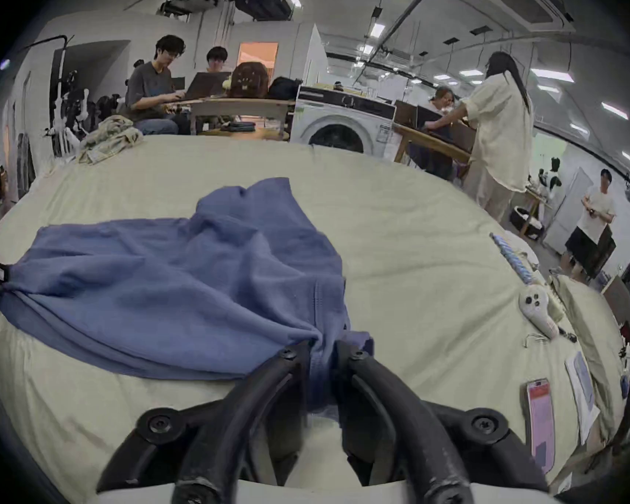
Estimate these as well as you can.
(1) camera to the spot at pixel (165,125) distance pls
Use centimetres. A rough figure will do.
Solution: about 103 cm
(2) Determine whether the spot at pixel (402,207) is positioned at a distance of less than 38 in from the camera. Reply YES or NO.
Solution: YES
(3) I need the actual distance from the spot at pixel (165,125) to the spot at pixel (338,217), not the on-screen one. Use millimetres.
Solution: about 1506 mm
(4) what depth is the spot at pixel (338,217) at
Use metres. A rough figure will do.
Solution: about 0.36 m
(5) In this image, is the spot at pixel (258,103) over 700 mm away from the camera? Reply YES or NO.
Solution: YES
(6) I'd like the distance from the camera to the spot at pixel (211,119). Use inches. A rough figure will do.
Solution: about 60 in
